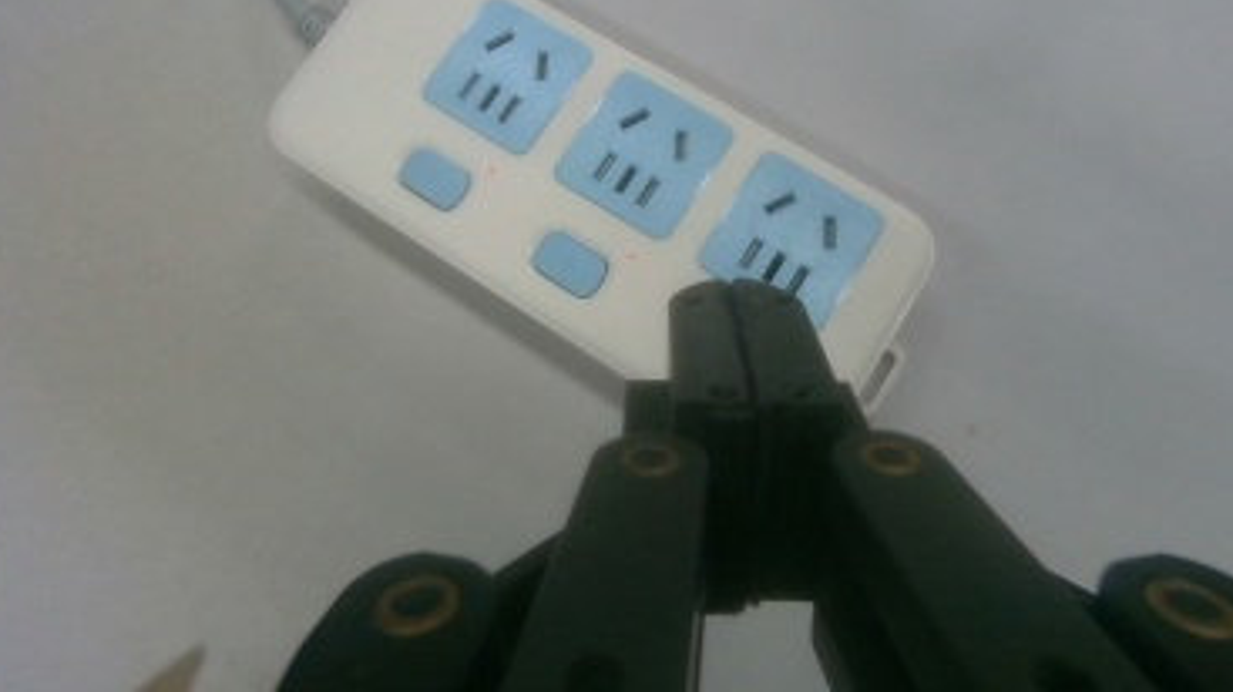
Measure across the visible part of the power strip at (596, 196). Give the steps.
Actual span ≈ 17.6 cm
Edges: (323, 41), (898, 368)
Span in pixels = √((898 - 323)² + (368 - 41)²) = 661 px
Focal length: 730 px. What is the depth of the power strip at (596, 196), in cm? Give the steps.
Depth = focal length × actual span / span in pixels = 730 × 17.6 / 661 = 19.4 cm
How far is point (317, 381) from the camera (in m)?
0.206
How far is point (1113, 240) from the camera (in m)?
0.199
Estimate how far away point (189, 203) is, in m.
0.219
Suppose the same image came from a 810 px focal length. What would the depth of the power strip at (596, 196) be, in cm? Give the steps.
Depth = focal length × actual span / span in pixels = 810 × 17.6 / 661 = 21.6 cm
